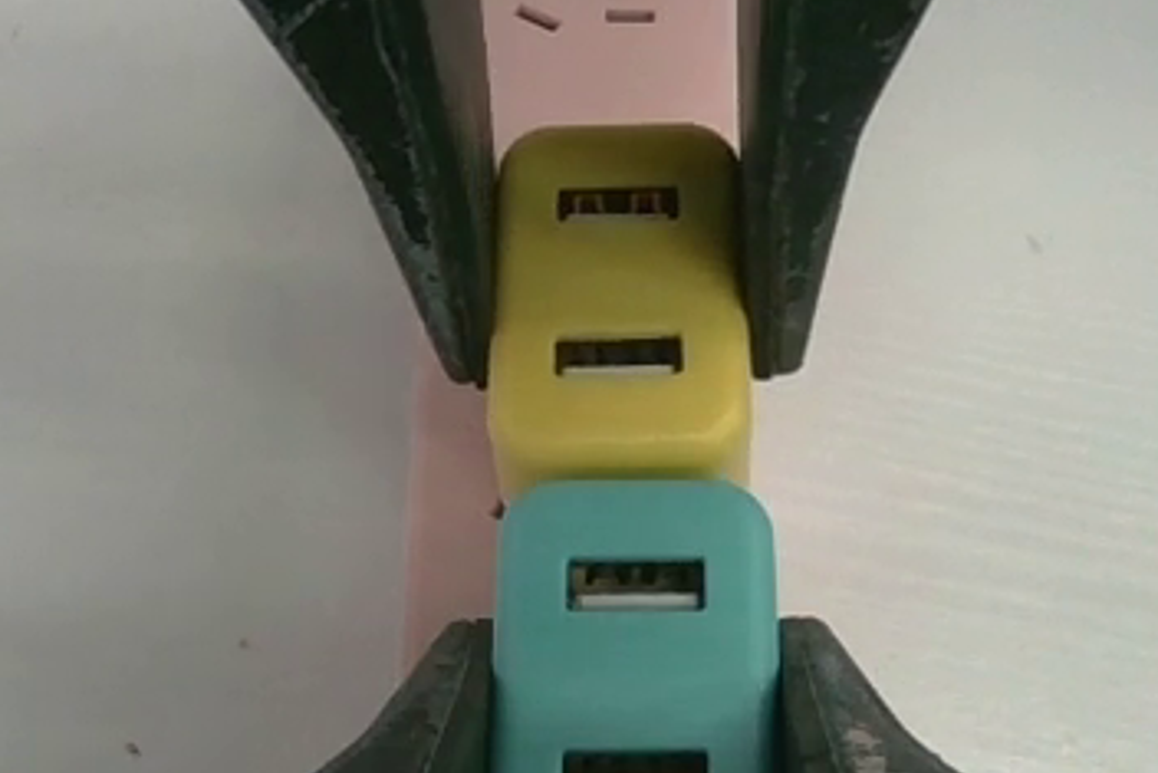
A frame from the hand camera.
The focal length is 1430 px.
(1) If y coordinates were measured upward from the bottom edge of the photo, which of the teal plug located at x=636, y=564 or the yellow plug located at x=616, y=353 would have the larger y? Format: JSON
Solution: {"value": "the yellow plug"}
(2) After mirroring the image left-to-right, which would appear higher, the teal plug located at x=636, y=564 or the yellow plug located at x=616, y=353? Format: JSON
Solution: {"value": "the yellow plug"}
